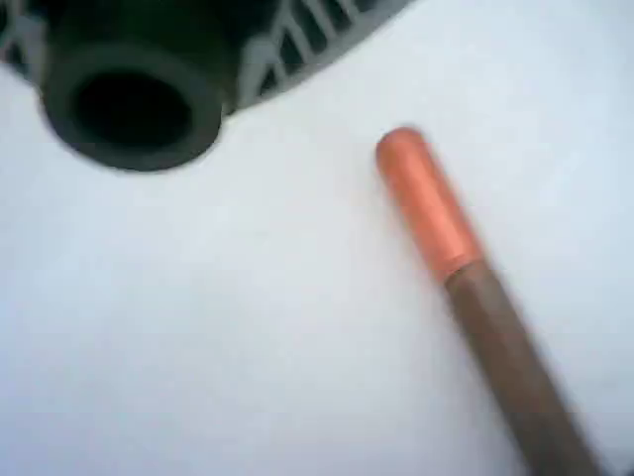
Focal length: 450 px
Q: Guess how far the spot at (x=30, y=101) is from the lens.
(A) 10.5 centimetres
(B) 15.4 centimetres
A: (B) 15.4 centimetres
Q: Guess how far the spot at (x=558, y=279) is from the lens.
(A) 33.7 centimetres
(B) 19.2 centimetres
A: (B) 19.2 centimetres
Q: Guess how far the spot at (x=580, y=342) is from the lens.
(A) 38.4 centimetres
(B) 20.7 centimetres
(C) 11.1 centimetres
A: (B) 20.7 centimetres
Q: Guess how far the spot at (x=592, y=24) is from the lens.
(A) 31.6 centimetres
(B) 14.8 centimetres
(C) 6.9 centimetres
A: (B) 14.8 centimetres
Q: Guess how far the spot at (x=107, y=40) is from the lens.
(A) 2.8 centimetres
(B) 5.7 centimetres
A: (B) 5.7 centimetres
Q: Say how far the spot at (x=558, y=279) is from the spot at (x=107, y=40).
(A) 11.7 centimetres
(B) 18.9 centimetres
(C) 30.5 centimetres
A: (B) 18.9 centimetres
